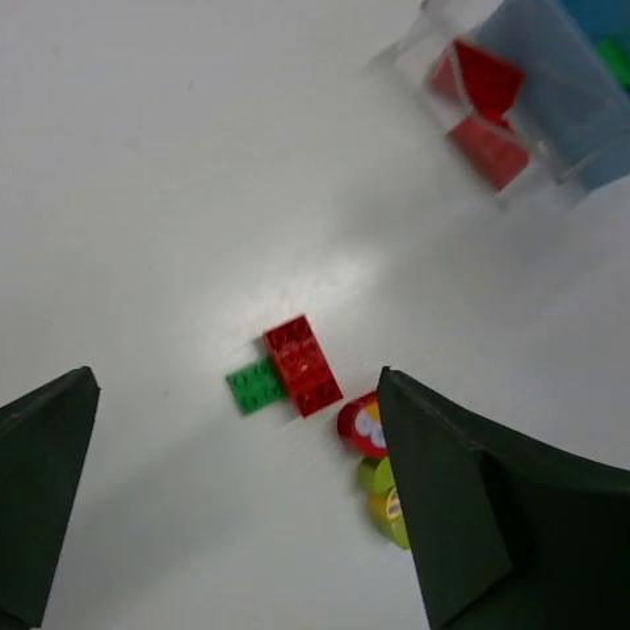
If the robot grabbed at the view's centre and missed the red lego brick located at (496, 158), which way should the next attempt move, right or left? Right
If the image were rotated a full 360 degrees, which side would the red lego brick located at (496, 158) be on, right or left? Right
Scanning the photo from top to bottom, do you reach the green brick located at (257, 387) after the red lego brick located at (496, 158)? Yes
